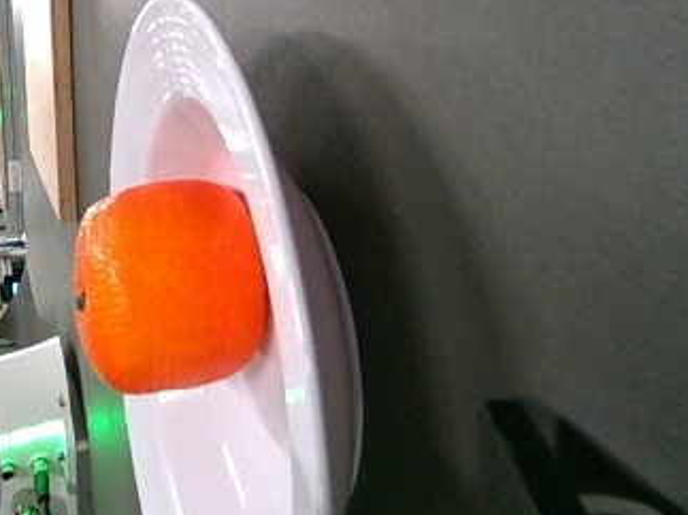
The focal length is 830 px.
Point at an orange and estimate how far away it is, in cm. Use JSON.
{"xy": [171, 292], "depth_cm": 24.1}
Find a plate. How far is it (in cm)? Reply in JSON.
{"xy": [248, 458], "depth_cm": 27.3}
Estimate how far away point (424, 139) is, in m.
0.179
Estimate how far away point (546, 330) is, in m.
0.145
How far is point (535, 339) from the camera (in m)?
0.148
